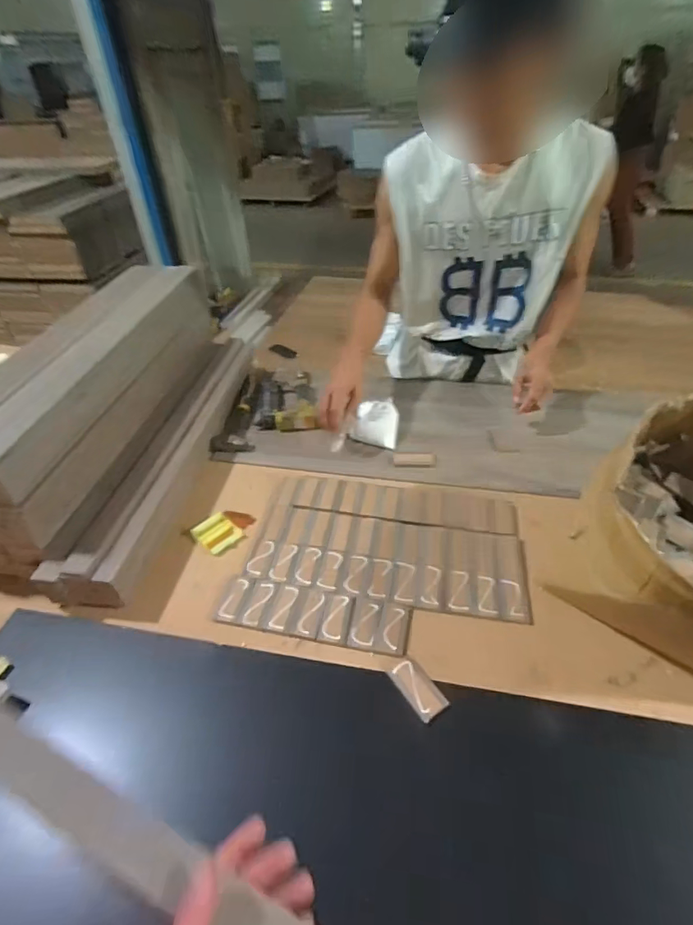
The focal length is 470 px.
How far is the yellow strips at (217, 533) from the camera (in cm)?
81.6
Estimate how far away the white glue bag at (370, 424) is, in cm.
99.9
